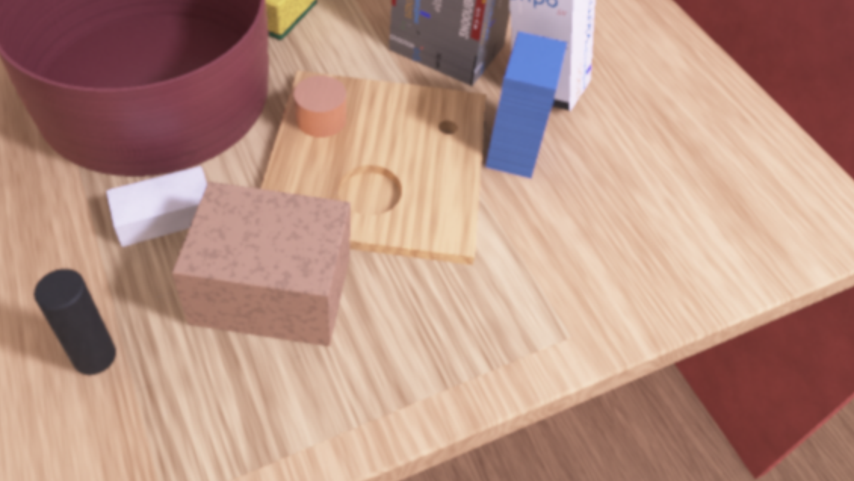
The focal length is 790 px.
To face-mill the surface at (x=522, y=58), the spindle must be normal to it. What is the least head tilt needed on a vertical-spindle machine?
0°
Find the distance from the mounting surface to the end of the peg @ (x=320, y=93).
2.7 centimeters
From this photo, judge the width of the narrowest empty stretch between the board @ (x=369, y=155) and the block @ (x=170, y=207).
2.6 centimeters
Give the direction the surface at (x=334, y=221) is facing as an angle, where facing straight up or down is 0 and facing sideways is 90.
1°
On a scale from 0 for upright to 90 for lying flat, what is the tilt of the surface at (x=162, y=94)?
0°
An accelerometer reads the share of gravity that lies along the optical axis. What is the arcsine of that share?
55°
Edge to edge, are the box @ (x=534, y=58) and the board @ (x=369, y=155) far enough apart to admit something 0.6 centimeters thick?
no
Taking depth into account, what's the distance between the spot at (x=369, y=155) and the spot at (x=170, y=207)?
14.5 centimeters
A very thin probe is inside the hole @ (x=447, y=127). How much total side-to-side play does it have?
1.5 centimeters
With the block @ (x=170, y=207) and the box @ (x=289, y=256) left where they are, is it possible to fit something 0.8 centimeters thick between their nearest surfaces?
yes
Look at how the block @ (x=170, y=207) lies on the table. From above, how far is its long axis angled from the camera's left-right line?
23°
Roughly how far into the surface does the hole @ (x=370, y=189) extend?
0.9 centimeters
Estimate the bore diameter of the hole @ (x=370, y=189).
4.6 centimeters
